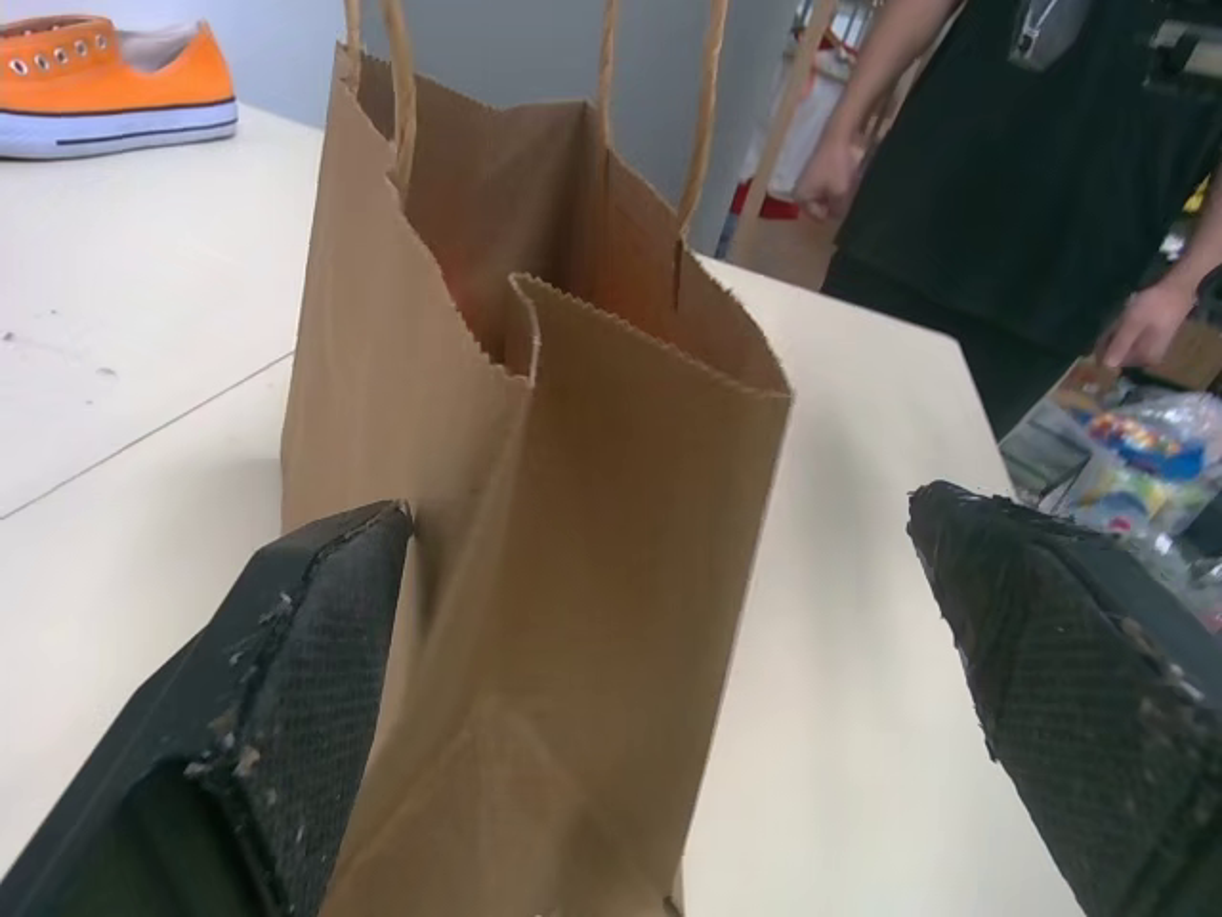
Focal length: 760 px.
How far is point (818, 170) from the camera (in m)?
0.985
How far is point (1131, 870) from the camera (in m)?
0.064
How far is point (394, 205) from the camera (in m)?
0.113
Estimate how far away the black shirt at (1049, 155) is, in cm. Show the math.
True size ≈ 34.0 cm
Edge pixels: (919, 81), (1169, 225)
Size in pixels = √((1169 - 919)² + (225 - 81)²) = 289 px
Depth = focal length · true size / size in pixels = 760 · 34.0 / 289 = 89.4 cm
